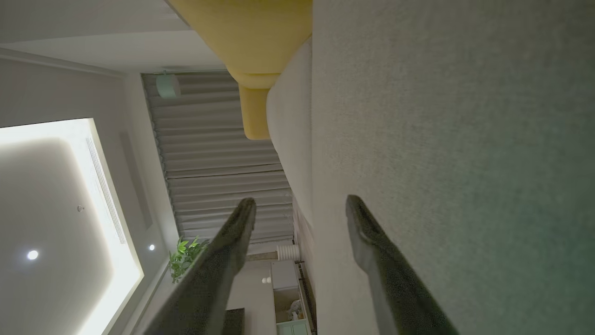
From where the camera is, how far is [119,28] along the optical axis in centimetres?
146.9

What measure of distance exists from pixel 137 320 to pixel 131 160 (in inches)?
86.37

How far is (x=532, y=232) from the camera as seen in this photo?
83 millimetres

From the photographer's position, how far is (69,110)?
7.477ft

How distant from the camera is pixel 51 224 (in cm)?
198.0

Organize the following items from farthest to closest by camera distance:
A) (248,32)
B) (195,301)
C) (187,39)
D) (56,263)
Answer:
(56,263) > (187,39) > (248,32) > (195,301)

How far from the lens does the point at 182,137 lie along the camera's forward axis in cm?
362.3

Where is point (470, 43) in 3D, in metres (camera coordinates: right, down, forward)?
(0.074, -0.062, 0.096)

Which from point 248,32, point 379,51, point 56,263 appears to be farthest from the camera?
point 56,263

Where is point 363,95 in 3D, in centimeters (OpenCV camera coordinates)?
(5.3, -7.3, 18.3)

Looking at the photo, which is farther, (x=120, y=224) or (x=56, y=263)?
(x=120, y=224)

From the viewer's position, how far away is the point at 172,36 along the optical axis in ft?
5.37

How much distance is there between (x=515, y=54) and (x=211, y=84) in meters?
3.94

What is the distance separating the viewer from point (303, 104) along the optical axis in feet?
1.96

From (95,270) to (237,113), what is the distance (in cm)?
271.7

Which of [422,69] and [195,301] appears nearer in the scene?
[195,301]

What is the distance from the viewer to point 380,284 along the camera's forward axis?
0.07m

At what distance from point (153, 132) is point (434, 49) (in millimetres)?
4124

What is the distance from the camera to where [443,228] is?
122mm

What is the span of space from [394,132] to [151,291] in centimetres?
422.0

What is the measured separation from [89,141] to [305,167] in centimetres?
300.9

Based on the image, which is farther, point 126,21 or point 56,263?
point 56,263

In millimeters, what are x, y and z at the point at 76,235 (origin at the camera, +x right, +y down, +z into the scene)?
(-2241, 494, 2248)
